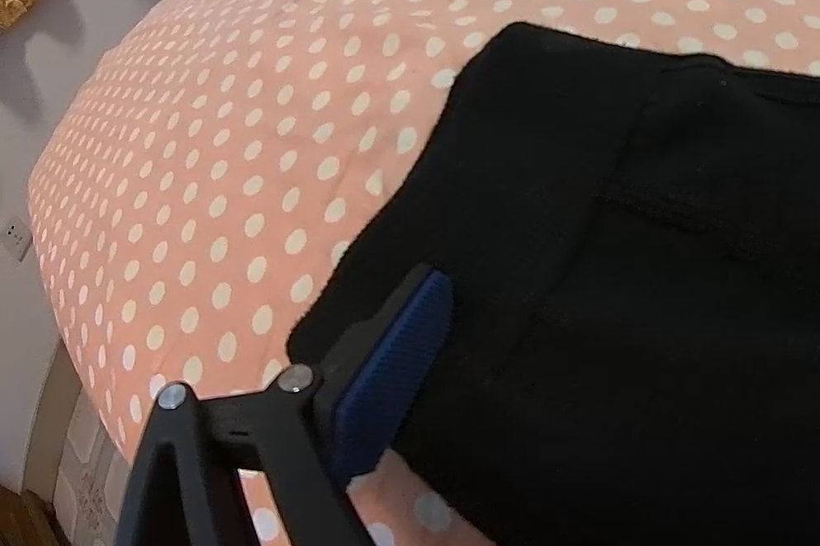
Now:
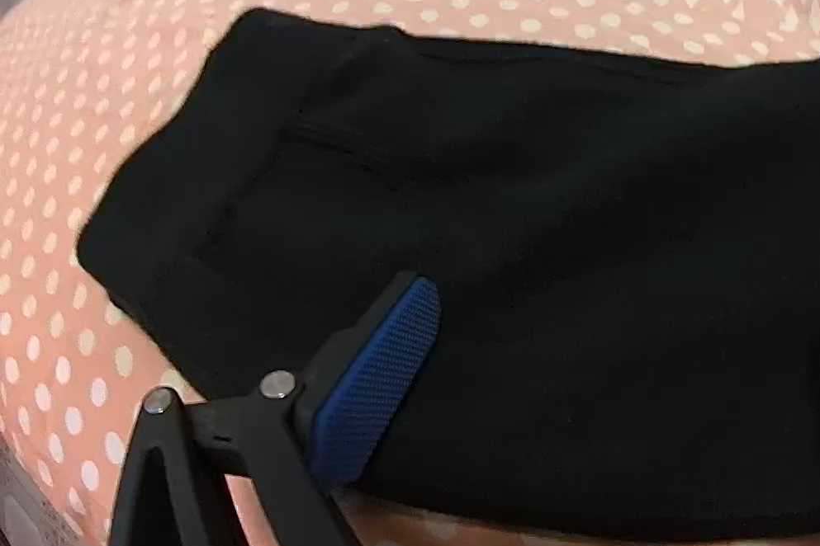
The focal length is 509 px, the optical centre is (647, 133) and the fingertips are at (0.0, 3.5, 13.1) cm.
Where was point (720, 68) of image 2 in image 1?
out of view
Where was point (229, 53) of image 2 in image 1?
[492, 80]
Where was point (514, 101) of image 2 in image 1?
out of view
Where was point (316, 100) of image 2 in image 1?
[637, 154]
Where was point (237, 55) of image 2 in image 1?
[505, 84]
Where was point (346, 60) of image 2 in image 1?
[672, 104]
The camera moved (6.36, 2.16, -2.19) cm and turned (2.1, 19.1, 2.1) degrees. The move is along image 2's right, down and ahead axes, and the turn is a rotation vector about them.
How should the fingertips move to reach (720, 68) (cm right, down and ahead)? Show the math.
Match in image 1: out of view, so can't triangulate
Depth ~ 19.0 cm
Right of the camera = (x - centre x) * depth / focal length = (720 - 647) * 19.0 / 509 = 2.7 cm
Down from the camera = (y - centre y) * depth / focal length = (68 - 133) * 19.0 / 509 = -2.4 cm
From the fingertips = (right, down, depth) - fingertips = (2.7, -2.4, 19.0) - (0.0, 3.5, 13.1) = (2.7, -5.9, 5.9) cm
Would closing now pinch that exact spot? no
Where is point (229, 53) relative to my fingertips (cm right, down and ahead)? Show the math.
Match in image 1: (492, 80)
Lens distortion: too large to triangulate
Depth ~ 13.8 cm
Right of the camera ~ -15.3 cm
Down from the camera ~ -3.0 cm
From the fingertips = (right, down, depth) - fingertips = (-15.3, -3.0, 13.8) - (0.0, 3.5, 13.1) = (-15.3, -6.5, 0.7) cm
Would closing now pinch that exact spot? no
